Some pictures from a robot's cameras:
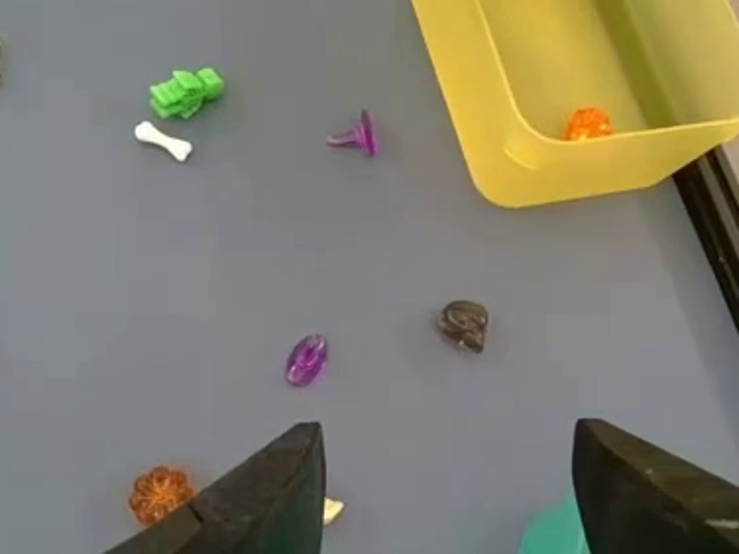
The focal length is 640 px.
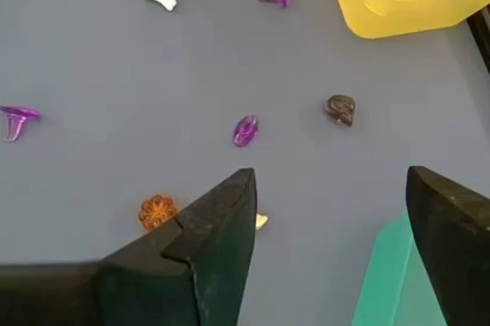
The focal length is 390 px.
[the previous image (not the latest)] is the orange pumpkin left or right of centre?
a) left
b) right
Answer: a)
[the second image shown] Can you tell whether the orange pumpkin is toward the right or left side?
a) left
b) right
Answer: a)
